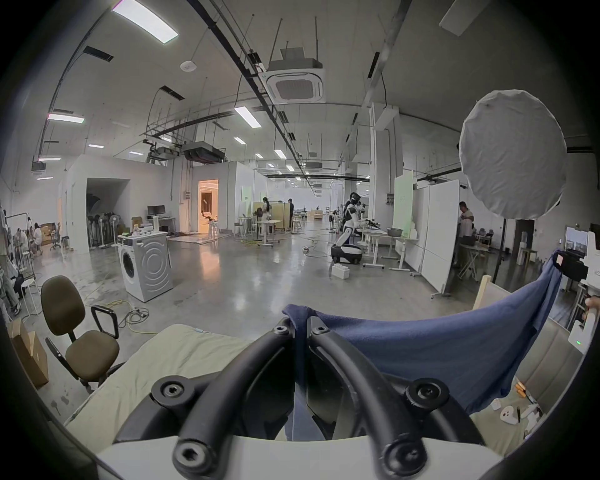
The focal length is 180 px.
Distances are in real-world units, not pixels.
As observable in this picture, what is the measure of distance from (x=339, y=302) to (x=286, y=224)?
5164 millimetres

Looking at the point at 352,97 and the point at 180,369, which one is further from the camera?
the point at 352,97

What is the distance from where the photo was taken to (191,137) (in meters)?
5.44

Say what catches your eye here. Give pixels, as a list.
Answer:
- pinched cloth (301,321)
- office chair (93,355)

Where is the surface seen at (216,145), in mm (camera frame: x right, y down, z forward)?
(-3366, -3852, 6007)

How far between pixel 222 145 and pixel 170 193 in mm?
2903

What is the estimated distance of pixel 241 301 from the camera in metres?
2.17

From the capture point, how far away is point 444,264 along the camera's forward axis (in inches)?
84.34

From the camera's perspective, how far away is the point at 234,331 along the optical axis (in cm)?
156.6

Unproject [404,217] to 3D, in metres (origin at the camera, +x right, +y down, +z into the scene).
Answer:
(2.311, -0.525, 3.491)

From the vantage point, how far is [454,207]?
1.93 meters

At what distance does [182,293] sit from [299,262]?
249.6 cm

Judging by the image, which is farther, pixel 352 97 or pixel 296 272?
pixel 352 97

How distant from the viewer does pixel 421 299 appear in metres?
2.17

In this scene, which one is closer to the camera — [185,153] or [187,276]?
[187,276]

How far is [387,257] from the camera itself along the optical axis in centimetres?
431.7

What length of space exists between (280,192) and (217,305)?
19.943ft

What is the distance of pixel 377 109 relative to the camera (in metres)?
4.41
